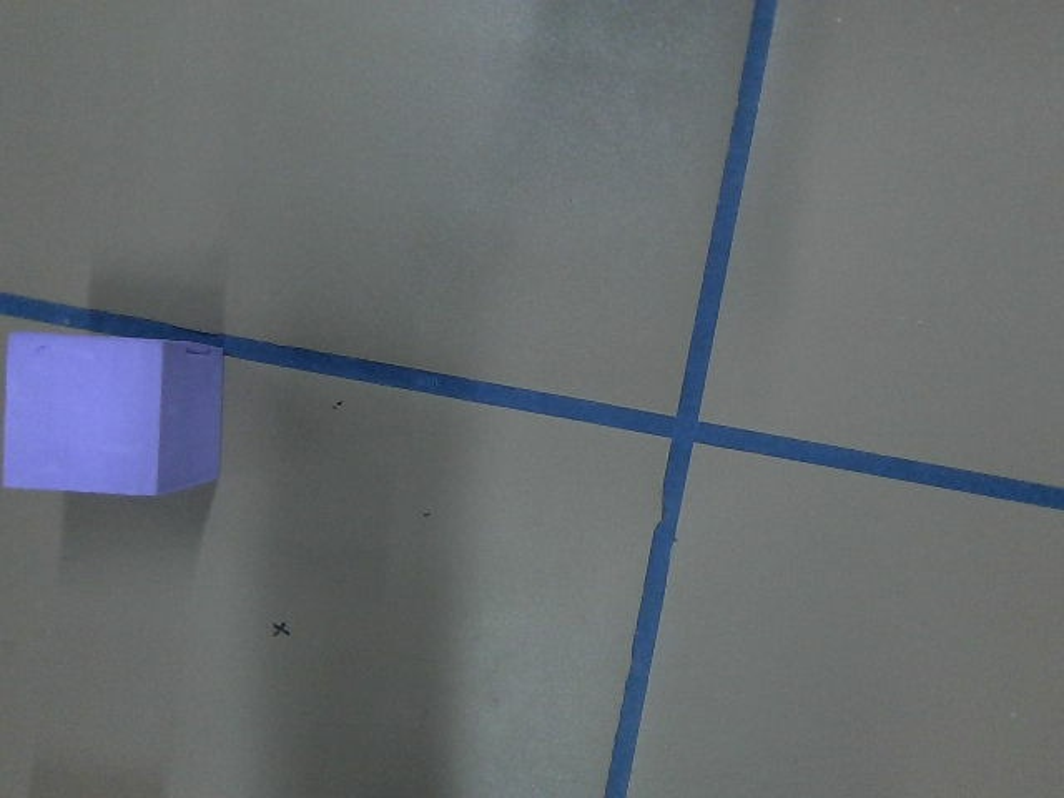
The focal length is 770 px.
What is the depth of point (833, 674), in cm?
36.4
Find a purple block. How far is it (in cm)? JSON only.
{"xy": [108, 414], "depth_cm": 29.3}
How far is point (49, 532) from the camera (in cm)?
35.5
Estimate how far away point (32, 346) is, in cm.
29.2
